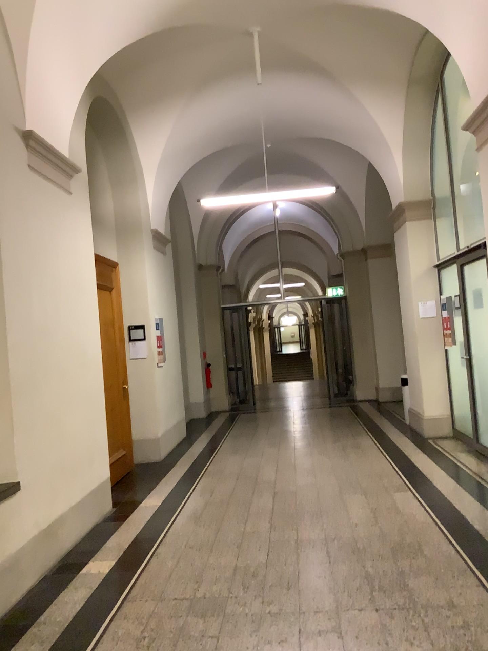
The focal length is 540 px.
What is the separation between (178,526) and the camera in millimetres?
4266

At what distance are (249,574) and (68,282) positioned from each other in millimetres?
2564

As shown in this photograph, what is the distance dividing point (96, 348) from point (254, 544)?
2.20 metres

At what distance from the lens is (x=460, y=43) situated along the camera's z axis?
13.6 feet

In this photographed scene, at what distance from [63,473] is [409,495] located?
2.80 metres

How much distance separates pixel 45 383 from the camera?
3814mm

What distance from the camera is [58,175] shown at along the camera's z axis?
4.34 metres

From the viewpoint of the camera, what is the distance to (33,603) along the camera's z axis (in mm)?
3188

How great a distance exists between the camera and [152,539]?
13.3ft

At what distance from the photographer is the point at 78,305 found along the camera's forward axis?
4535 millimetres

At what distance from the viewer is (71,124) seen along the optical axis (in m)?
4.50

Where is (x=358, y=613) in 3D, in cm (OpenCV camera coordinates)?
(59, 150, 278)

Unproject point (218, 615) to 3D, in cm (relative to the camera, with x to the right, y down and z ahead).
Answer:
(-13, 157, 287)

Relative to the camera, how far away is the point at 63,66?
14.1 ft

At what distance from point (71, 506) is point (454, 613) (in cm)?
273

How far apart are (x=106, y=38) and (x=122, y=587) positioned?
4346 mm

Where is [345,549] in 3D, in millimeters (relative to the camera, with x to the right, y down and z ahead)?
(680, 1526, 3598)
